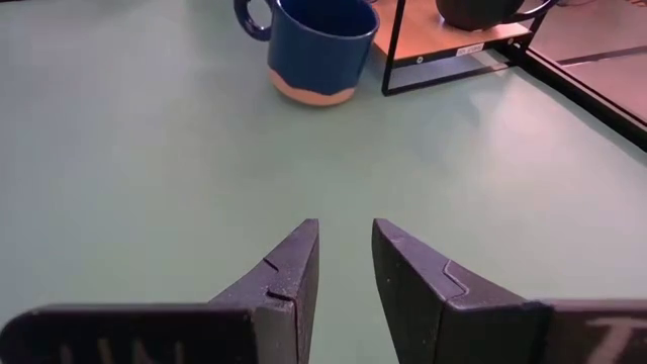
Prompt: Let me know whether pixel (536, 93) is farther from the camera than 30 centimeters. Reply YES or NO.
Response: YES

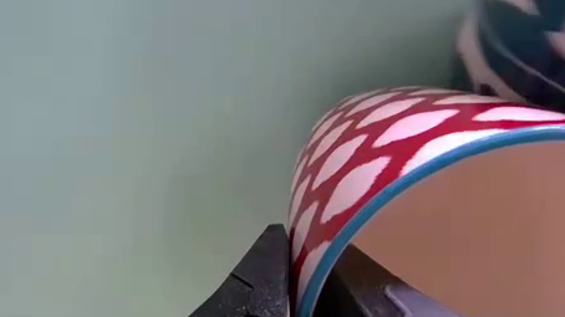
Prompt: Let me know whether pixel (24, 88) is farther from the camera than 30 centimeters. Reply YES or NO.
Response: NO

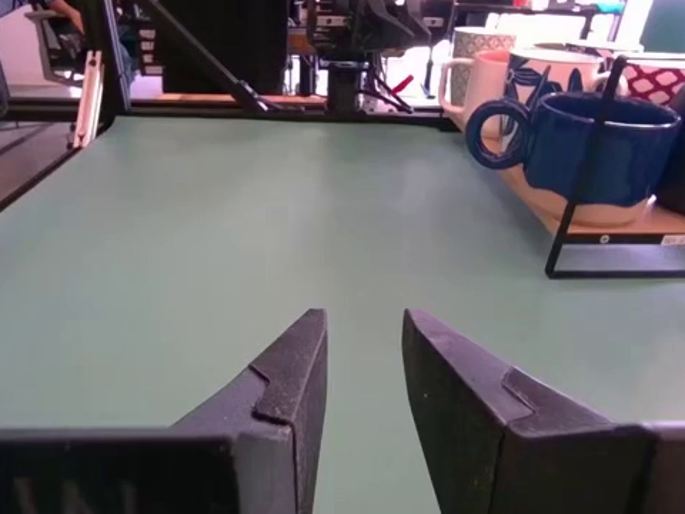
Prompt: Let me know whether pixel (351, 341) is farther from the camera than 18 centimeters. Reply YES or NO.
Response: YES

